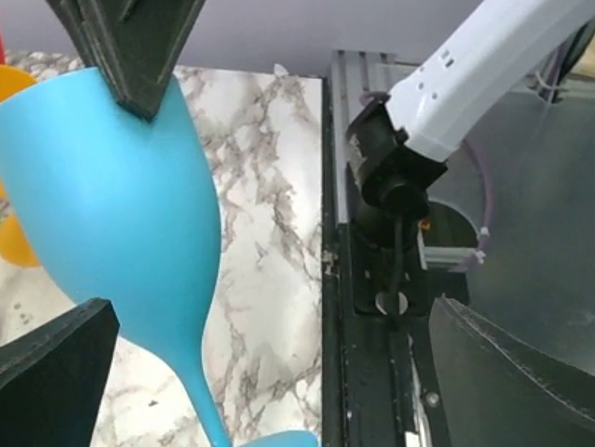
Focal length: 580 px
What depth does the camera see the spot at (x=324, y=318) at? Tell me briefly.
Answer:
Estimated at 21.3 inches.
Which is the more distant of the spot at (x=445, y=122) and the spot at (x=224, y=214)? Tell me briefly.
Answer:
I'd go with the spot at (x=224, y=214).
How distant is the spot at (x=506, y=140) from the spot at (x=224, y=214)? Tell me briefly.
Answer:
Roughly 14.5 inches.
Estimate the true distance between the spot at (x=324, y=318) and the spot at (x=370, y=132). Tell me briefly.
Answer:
Roughly 6.9 inches in a straight line.
